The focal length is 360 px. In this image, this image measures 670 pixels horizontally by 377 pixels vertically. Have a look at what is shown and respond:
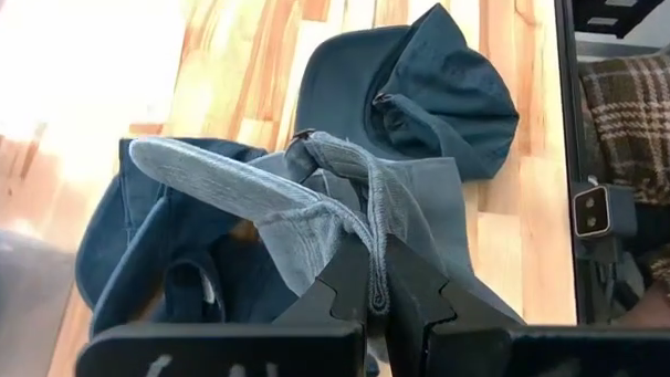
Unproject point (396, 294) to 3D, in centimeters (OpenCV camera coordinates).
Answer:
(1.4, 2.3, 7.9)

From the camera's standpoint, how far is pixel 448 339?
0.172 feet

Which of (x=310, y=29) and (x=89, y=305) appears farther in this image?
(x=310, y=29)

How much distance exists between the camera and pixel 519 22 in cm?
44.8

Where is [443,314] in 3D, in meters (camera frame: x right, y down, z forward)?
(0.019, 0.022, 0.061)

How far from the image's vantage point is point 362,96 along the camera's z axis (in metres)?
0.396

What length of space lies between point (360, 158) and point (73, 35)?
50.6cm

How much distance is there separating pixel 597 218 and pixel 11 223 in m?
0.584

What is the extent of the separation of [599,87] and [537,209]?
12.28 inches

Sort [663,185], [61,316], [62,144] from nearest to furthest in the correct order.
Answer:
[61,316]
[62,144]
[663,185]

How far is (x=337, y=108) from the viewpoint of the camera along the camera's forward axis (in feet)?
1.297

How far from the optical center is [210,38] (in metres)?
0.449

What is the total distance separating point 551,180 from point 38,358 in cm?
53.9

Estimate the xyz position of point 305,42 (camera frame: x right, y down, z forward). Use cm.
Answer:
(-3.6, -18.0, 44.3)

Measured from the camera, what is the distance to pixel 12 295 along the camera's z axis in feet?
1.166

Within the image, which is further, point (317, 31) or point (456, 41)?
point (317, 31)

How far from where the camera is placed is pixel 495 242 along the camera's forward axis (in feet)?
1.182

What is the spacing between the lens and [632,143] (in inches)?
21.05

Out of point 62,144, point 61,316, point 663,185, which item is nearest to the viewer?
point 61,316

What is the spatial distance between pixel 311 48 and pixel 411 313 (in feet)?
1.388

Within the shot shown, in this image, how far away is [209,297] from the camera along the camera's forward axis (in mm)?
315

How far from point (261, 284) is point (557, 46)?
1.465ft

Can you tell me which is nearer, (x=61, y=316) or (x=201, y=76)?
(x=61, y=316)
